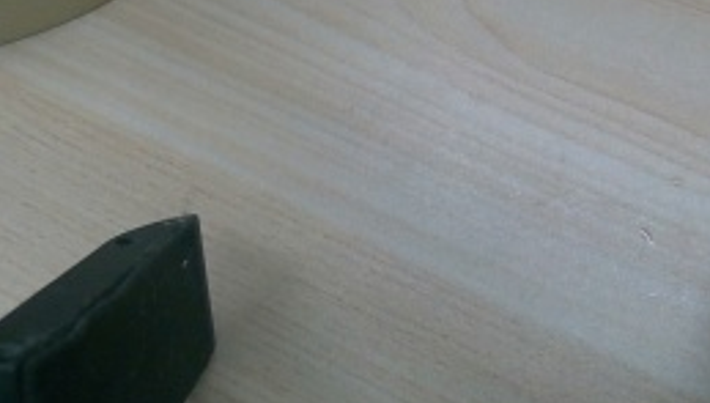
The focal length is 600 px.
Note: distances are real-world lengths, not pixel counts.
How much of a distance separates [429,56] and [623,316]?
0.210 feet

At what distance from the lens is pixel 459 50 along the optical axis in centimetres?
12.2

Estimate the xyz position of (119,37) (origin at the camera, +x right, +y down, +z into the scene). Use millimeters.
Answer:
(-50, -35, 136)

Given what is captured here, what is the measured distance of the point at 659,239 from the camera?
9.8 cm

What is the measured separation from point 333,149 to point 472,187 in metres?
0.028

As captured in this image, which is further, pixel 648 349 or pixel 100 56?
pixel 100 56

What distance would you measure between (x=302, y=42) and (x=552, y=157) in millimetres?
58

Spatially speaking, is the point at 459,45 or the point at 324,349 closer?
the point at 324,349

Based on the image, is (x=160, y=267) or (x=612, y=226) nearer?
(x=160, y=267)

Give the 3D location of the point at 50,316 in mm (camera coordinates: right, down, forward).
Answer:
(-29, 11, 63)

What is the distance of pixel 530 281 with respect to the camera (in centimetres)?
9.8

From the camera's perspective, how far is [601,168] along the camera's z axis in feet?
0.347

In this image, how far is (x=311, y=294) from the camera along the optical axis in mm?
103

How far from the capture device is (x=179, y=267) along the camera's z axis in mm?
79

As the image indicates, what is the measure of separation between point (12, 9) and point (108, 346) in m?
0.096

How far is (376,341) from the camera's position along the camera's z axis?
0.321 ft

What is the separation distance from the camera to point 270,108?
0.122m

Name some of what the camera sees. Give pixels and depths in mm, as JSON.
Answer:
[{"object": "table", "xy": [631, 75], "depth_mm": 114}]
